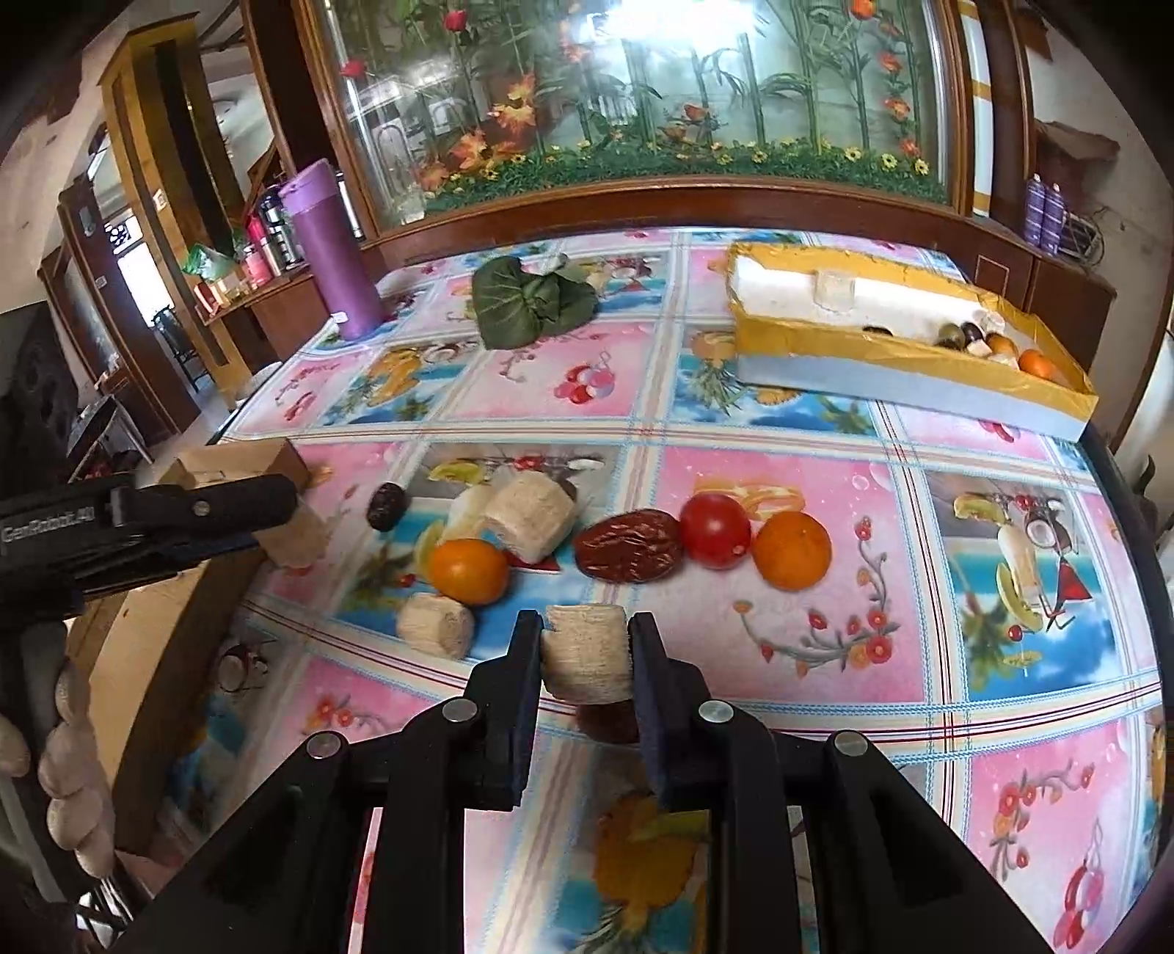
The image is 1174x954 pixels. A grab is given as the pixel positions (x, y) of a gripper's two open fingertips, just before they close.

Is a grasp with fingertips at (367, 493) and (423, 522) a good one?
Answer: Yes

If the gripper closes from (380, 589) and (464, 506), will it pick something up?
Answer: No

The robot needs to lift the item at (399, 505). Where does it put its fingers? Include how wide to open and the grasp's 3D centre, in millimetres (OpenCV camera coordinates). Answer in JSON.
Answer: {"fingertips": [[349, 547], [426, 476]], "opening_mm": 61, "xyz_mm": [-108, 3, 237]}

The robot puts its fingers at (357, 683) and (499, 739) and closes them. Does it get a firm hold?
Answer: No

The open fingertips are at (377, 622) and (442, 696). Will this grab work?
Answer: No

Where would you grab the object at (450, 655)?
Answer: [[469, 525], [509, 675]]

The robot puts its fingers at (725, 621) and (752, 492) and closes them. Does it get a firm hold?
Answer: Yes

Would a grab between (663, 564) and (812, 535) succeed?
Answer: No

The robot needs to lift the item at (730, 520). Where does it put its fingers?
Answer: [[715, 612], [726, 490]]

